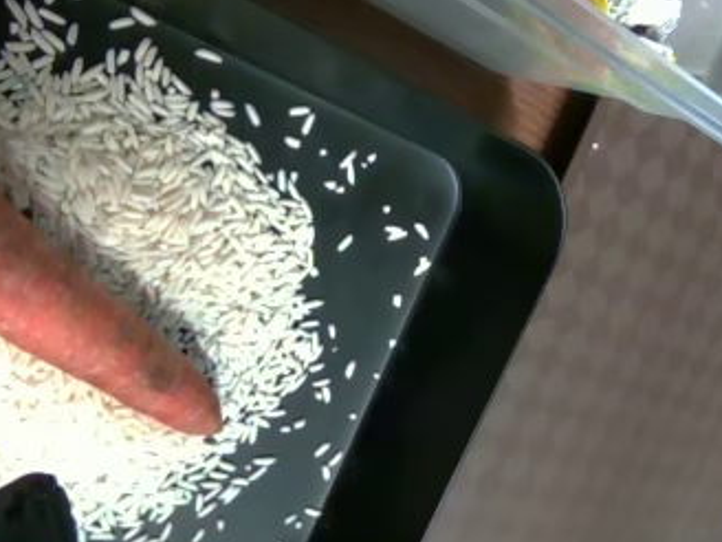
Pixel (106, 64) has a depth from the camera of 17 centimeters.
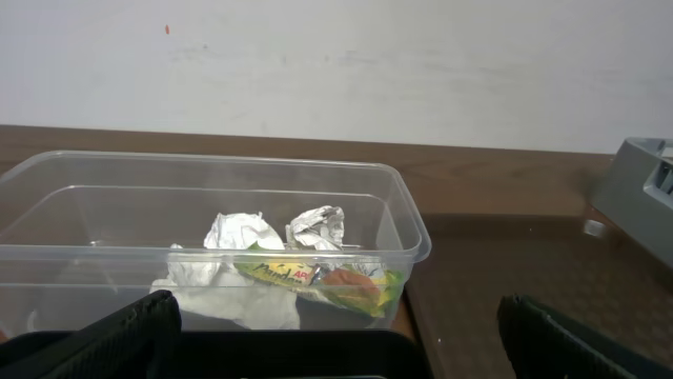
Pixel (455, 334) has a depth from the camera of 28 centimeters.
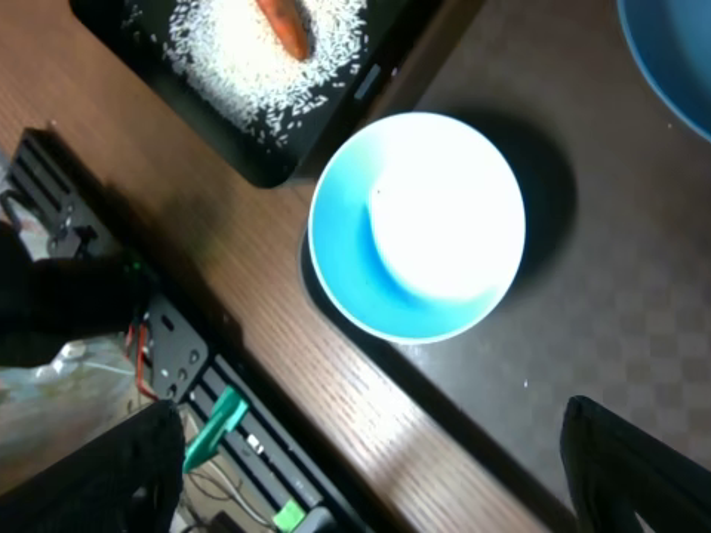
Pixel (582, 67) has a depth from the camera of 25 centimeters.
